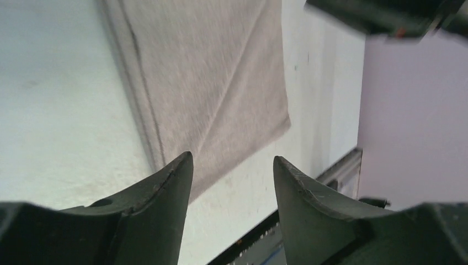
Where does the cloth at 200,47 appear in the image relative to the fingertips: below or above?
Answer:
above
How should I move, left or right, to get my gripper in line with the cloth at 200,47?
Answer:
left
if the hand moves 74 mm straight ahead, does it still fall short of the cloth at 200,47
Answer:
yes
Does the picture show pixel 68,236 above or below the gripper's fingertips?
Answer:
below
